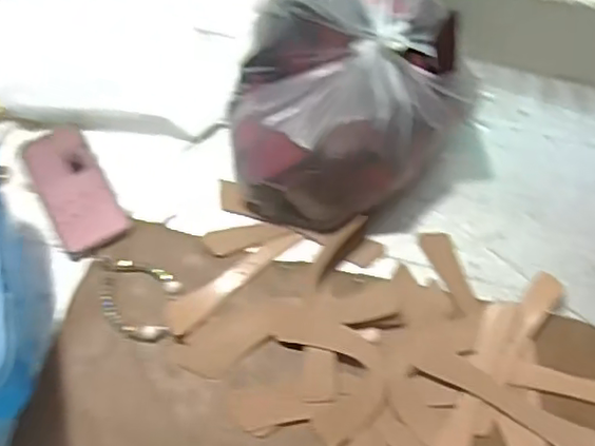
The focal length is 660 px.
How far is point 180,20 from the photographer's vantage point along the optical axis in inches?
31.74

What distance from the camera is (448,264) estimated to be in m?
0.698

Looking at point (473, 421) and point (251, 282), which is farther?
point (251, 282)

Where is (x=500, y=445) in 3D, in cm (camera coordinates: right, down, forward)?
(19.0, 20.9, 60.7)

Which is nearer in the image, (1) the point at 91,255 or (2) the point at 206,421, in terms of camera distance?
(2) the point at 206,421

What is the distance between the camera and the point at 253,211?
738mm

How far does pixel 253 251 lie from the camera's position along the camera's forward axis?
0.704 m

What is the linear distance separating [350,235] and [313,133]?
0.121 m

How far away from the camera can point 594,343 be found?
25.65 inches

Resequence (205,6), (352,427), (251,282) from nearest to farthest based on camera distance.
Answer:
(352,427), (251,282), (205,6)

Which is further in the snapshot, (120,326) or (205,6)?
(205,6)

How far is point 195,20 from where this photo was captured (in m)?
0.802

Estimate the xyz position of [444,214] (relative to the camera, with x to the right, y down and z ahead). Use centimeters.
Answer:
(16.3, -0.9, 72.5)

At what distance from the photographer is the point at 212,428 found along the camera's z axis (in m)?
0.618

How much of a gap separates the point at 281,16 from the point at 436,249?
0.288m

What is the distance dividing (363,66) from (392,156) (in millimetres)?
92

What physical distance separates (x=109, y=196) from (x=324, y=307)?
26.6 centimetres

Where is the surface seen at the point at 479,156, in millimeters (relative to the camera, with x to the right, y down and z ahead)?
(211, -77, 760)

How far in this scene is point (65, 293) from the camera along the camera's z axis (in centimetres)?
68.8

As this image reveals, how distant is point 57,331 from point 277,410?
235mm

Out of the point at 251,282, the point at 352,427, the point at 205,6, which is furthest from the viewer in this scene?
the point at 205,6

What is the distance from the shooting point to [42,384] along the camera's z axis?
0.636 metres

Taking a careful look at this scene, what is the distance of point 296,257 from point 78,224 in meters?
0.234
